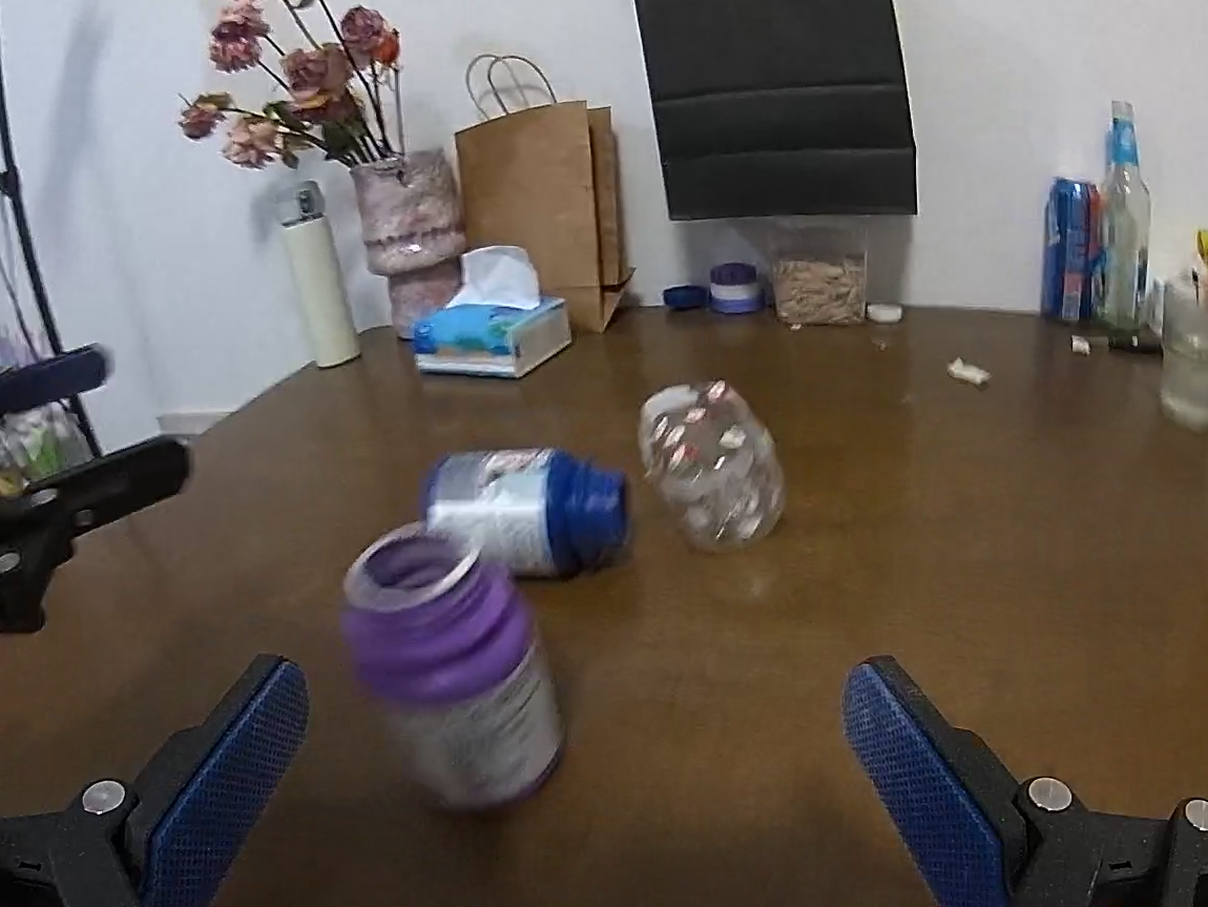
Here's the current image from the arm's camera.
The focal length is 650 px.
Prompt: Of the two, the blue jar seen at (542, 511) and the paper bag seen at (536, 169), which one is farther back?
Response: the paper bag

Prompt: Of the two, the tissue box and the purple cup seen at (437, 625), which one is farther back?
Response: the tissue box

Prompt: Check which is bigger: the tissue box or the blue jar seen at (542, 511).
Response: the tissue box

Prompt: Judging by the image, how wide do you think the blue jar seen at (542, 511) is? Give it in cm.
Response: 6.3 cm

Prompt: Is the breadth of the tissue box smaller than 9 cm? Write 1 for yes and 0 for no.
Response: 1

